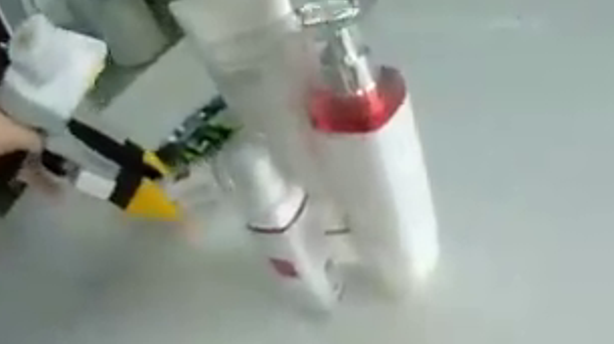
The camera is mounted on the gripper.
Would the small bottle seen at [280, 218] go between two walls 2 in apart? Yes or no? yes
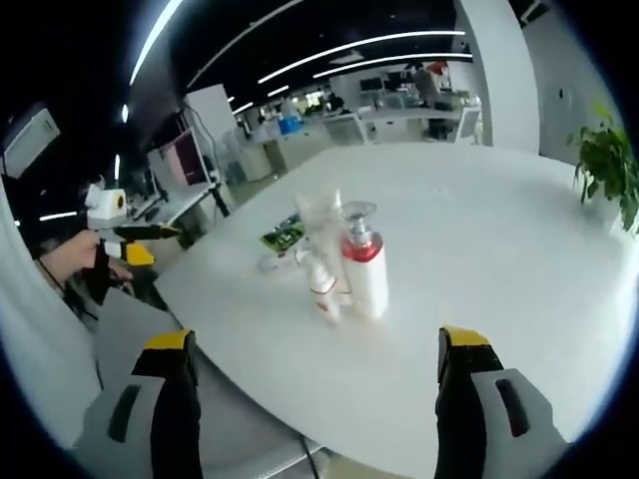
Would the red-collared pump bottle seen at [362, 243] go between two walls 3 in apart? Yes or no? yes
